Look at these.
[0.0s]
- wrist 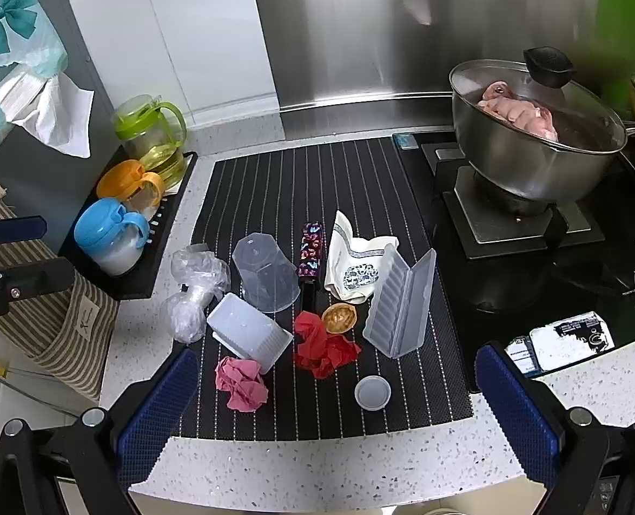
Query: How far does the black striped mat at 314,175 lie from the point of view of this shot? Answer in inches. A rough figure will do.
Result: About 19 in.
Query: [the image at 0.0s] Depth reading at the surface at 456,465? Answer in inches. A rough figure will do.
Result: I'd estimate 9 in.
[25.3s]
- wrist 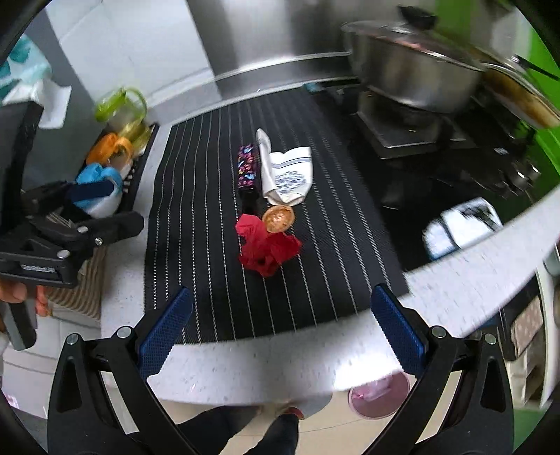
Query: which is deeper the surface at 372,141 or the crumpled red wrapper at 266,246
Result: Looks like the surface at 372,141.
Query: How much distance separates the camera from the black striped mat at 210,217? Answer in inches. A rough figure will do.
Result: 10 in.
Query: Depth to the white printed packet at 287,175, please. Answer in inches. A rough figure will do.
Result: Approximately 10 in.
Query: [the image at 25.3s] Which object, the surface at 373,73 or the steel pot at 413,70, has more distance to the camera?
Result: The surface at 373,73 sits farther back.
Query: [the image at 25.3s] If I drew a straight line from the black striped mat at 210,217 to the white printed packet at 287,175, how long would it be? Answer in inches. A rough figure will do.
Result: Estimated: 4 in.
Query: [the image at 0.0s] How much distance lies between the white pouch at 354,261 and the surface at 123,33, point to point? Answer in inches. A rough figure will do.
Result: About 20 in apart.
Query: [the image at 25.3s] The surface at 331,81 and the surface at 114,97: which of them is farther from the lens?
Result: The surface at 331,81 is further away.
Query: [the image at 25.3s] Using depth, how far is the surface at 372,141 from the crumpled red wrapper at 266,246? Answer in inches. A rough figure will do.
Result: Best guess: 9 in.
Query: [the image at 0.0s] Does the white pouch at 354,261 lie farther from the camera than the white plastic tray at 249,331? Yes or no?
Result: Yes.
